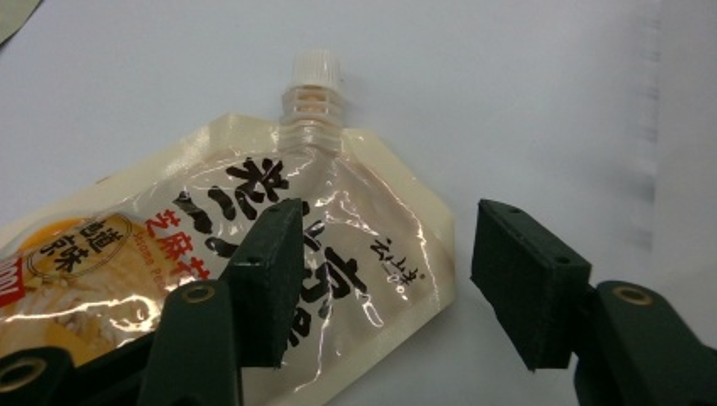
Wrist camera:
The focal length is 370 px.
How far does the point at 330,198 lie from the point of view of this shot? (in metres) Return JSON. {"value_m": 0.120}
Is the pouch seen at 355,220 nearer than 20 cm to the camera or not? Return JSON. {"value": true}
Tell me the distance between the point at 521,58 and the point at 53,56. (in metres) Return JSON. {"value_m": 0.198}
